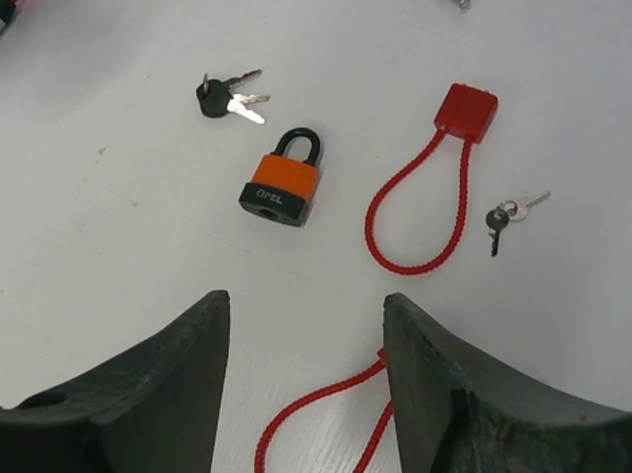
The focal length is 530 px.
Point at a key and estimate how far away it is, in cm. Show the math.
Pixel: (215, 96)
Endpoints: (198, 96), (269, 96)
Span in pixels = 269 − 198 = 71 px
Real span ≈ 5.5 cm
Depth = focal length × real span / span in pixels = 530 × 5.5 / 71 = 41.1 cm
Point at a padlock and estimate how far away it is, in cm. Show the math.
Pixel: (279, 194)
Endpoints: (259, 164), (318, 184)
Span in pixels = √((318 − 259)² + (184 − 164)²) = 62 px
Real span ≈ 4.4 cm
Depth = focal length × real span / span in pixels = 530 × 4.4 / 62 = 37.6 cm
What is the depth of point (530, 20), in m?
0.39
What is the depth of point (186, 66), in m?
0.44
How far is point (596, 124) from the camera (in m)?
0.35
